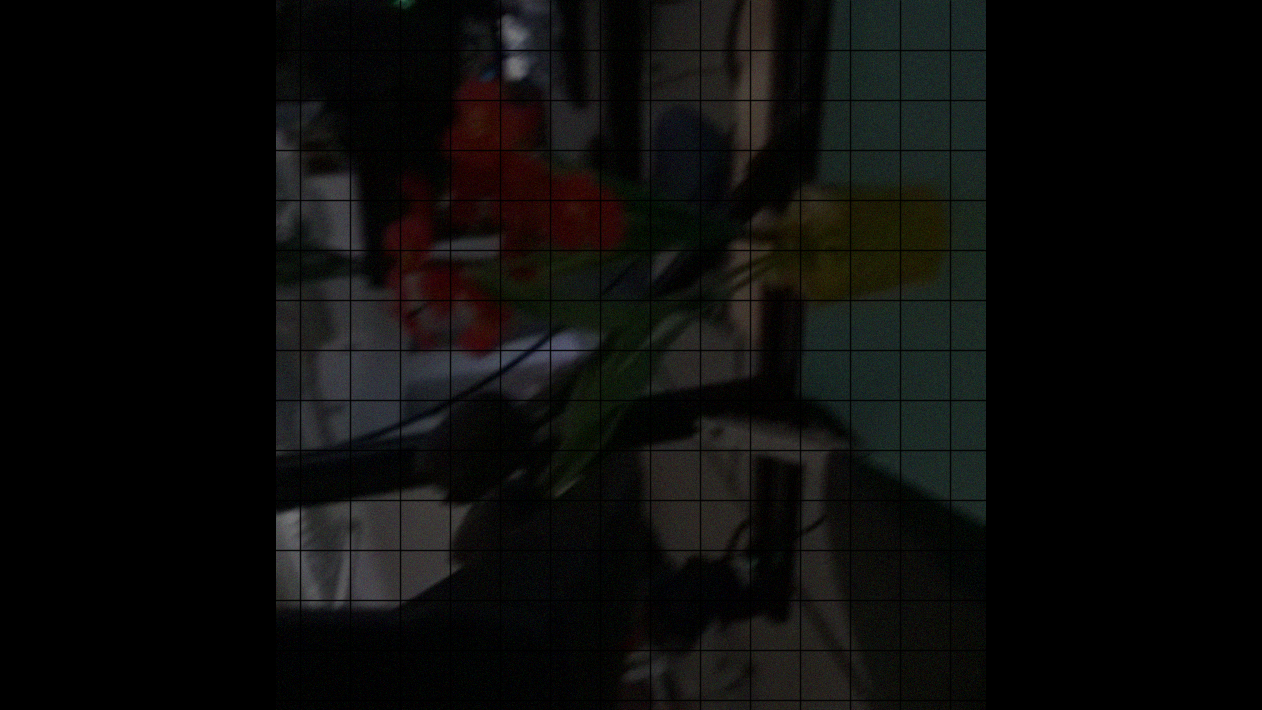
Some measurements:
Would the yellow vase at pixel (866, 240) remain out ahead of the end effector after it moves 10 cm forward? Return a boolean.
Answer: true
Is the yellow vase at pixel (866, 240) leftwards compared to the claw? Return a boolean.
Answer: false
